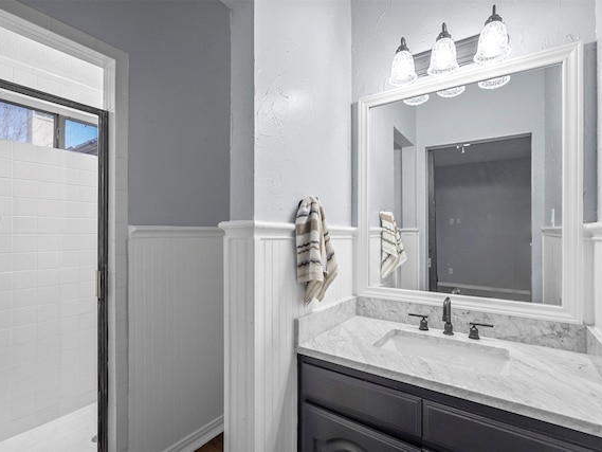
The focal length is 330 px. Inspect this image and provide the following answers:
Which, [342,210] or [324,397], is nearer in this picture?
[324,397]

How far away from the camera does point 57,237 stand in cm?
231

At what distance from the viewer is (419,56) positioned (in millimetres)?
1622

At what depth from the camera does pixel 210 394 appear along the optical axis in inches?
82.1

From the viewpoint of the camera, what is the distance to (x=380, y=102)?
1724 millimetres

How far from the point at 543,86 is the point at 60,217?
2886 millimetres

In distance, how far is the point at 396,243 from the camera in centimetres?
174

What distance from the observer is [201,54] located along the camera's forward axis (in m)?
2.05

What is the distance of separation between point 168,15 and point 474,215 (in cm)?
193

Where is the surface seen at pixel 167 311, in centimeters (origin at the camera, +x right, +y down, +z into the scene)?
(-74, 48, 185)

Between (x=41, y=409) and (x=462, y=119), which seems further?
(x=41, y=409)

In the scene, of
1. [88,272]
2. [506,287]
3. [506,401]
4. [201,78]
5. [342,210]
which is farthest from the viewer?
[88,272]

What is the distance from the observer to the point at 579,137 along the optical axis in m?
1.24

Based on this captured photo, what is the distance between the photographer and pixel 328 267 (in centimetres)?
142

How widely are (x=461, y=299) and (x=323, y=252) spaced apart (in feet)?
2.34

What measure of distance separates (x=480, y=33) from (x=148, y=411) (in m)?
2.41

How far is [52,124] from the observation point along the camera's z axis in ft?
7.19

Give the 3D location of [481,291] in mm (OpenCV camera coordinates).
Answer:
(826, 299, 1482)

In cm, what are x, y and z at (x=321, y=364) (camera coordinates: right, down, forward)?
(8, 56, 132)

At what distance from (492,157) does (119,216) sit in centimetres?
179

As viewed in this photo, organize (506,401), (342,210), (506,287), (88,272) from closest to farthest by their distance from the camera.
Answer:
(506,401) < (506,287) < (342,210) < (88,272)

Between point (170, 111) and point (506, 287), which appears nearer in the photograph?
point (506, 287)

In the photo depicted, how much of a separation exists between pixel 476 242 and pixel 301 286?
854 millimetres
